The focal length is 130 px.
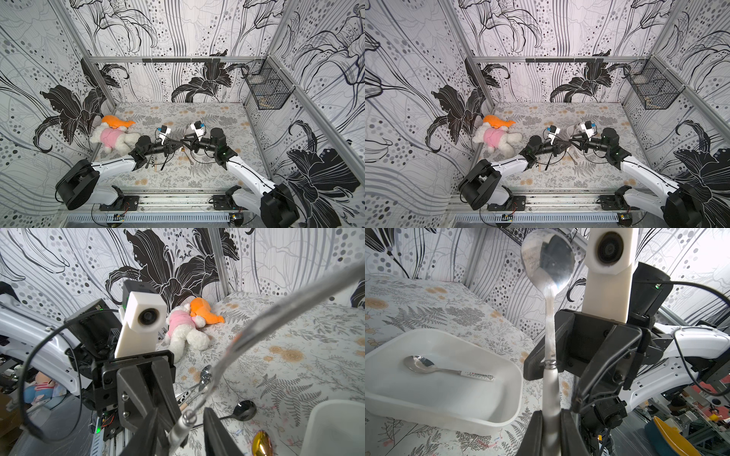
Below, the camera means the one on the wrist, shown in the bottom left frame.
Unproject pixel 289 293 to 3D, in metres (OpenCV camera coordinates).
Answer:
(0.430, -0.177, 0.504)

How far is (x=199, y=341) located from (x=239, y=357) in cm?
14.6

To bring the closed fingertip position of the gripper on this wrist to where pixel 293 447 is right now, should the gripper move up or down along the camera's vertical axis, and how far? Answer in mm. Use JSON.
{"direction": "down", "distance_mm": 123}

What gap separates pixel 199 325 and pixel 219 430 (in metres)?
0.532

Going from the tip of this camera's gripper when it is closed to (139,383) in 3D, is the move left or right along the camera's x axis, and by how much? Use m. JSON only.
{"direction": "left", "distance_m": 0.041}

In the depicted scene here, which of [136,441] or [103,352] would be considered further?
[103,352]

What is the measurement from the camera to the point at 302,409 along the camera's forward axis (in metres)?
0.257

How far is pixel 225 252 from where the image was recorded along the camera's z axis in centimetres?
68.8

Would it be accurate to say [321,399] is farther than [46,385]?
No

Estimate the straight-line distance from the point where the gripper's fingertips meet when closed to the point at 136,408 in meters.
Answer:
0.068

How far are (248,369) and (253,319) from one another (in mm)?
235

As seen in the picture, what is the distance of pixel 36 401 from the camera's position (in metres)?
0.649

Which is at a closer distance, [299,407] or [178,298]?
[299,407]

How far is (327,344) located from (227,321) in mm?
312

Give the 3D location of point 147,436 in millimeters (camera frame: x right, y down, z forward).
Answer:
(-18, 47, 67)

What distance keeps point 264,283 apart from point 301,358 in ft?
1.280

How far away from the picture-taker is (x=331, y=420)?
21.4 cm

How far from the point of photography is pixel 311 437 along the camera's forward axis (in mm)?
181

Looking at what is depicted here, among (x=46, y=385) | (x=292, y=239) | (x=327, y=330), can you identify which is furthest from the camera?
(x=46, y=385)

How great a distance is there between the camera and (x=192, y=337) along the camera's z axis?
1.660ft

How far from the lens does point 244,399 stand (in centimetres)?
31.5

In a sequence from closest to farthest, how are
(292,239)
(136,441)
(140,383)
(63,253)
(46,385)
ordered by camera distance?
1. (136,441)
2. (140,383)
3. (292,239)
4. (63,253)
5. (46,385)

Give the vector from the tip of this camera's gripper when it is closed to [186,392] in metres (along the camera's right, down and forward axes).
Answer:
(0.016, 0.093, 0.296)

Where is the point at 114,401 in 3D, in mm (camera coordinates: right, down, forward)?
(-76, 64, 148)

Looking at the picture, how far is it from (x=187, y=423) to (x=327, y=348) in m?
0.431

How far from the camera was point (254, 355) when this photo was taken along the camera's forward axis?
39.0cm

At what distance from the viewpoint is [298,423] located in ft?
0.805
